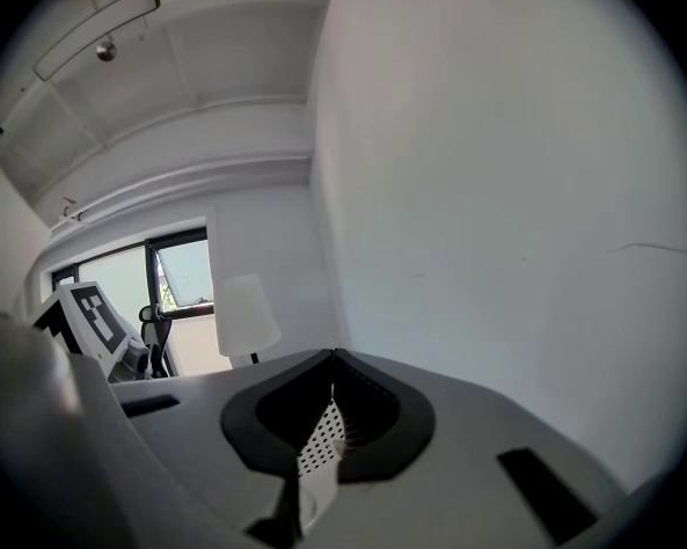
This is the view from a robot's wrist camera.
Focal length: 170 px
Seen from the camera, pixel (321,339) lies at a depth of 63.6 in.
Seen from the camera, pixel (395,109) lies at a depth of 13.4 in.
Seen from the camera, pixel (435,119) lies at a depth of 10.2 in.
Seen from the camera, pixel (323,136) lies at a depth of 35.5 in.
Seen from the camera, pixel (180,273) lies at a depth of 61.6 in.
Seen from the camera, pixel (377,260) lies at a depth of 25.3 in.
